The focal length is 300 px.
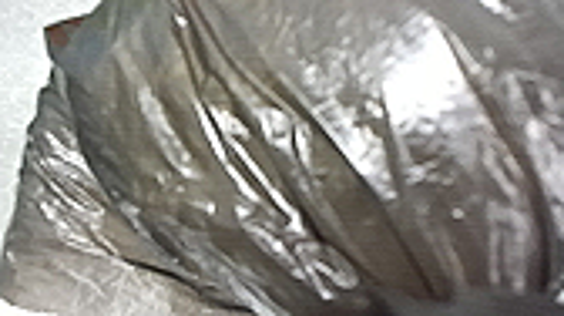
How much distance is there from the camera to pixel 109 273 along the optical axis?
0.563 ft

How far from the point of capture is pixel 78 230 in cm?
17.1

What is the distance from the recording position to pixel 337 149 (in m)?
0.135

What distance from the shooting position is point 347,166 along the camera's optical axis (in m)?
0.134

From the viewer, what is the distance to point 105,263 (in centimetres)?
17.1

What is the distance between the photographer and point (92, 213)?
0.170m

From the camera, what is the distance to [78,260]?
17.2cm

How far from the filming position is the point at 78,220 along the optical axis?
171 mm

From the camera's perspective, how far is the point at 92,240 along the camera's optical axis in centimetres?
17.0

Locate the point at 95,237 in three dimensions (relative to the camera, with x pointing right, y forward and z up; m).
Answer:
(-0.104, 0.170, -0.044)
